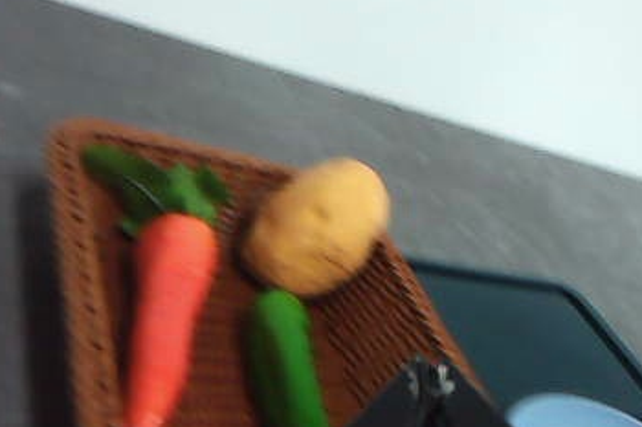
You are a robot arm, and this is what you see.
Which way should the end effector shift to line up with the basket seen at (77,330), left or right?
left
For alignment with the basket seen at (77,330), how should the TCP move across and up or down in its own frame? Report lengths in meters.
left: 0.133, down: 0.078
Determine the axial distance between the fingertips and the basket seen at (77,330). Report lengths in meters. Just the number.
0.166
